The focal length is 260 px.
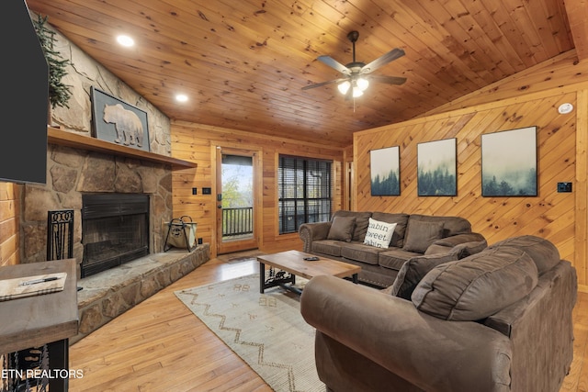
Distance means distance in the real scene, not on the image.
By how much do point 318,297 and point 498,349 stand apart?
2.34 feet

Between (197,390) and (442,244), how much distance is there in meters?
2.44

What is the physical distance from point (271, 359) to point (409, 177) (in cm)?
355

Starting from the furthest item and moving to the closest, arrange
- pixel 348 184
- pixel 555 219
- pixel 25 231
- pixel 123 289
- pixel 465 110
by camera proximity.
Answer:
pixel 348 184 → pixel 465 110 → pixel 555 219 → pixel 123 289 → pixel 25 231

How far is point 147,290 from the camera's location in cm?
296

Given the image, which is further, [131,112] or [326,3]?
[131,112]

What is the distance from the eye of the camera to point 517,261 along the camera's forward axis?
3.68ft

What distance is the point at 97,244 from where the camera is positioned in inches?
120

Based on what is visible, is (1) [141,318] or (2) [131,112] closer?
(1) [141,318]

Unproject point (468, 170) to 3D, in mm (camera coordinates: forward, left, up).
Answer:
(3779, -2486, 367)

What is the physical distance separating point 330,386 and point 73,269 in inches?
57.5

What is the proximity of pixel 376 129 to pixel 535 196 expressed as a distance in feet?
8.07

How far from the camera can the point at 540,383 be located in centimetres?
116

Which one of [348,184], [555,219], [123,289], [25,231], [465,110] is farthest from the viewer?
[348,184]

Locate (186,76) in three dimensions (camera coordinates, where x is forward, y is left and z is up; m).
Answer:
(3.32, 1.35, 1.50)

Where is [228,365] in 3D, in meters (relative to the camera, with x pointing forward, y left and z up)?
(1.82, 0.45, -1.17)

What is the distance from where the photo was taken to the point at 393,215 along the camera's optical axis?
12.3 ft

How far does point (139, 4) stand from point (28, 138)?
1699 millimetres

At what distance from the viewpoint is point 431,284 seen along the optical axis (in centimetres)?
102

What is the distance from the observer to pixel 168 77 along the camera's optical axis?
329cm

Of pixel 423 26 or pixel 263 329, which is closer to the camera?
pixel 263 329

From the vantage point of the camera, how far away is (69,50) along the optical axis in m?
2.45

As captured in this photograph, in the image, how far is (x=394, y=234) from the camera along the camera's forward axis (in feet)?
11.6
